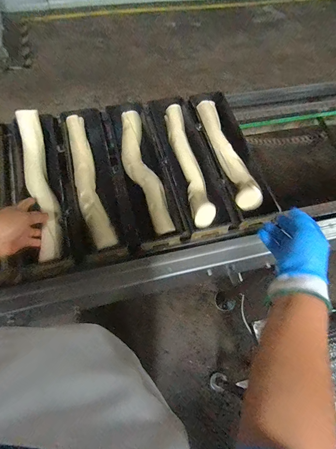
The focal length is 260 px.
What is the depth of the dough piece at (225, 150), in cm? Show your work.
Opposite edges: (206, 100), (254, 209)
Physical span ~ 28.4 cm
Span in the image = sqrt((254 - 206)**2 + (209 - 100)**2) = 119 px
Distance = focal length * physical span / span in the image = 260 * 28.4 / 119 = 62.1 cm
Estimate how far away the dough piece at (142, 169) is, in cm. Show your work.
Opposite edges: (122, 113), (162, 234)
Physical span ~ 30.2 cm
Span in the image = sqrt((162 - 122)**2 + (234 - 113)**2) = 127 px
Distance = focal length * physical span / span in the image = 260 * 30.2 / 127 = 61.8 cm
